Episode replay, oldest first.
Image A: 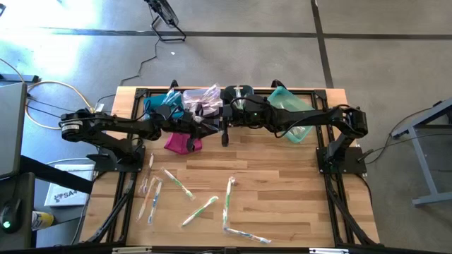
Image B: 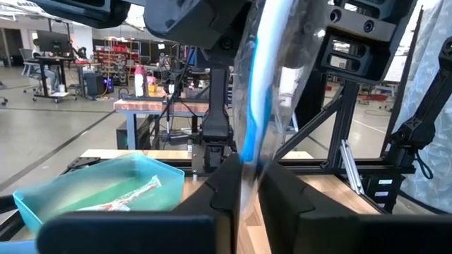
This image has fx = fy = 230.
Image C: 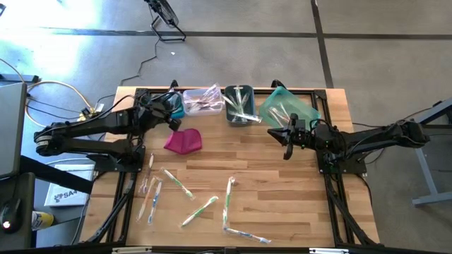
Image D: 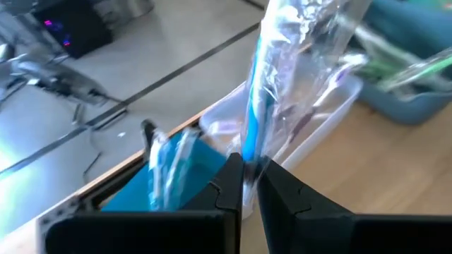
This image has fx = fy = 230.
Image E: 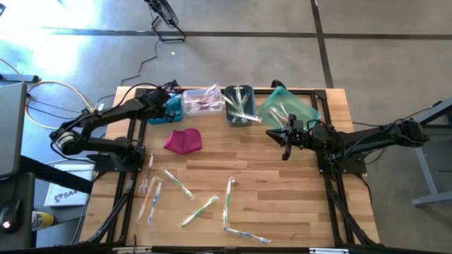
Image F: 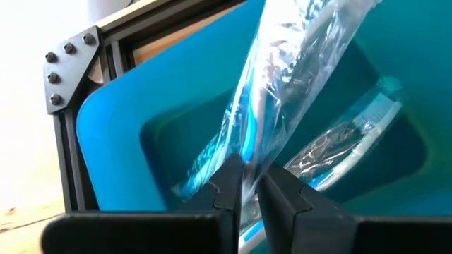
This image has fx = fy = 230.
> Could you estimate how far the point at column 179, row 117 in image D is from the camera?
1.580 m
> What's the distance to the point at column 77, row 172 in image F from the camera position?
0.176 m
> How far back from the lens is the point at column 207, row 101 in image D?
1.623 m
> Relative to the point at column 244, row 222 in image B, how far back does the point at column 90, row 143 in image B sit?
2.685 m
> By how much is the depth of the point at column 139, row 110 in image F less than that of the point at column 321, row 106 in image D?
0.159 m
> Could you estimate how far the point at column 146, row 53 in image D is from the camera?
2.154 m
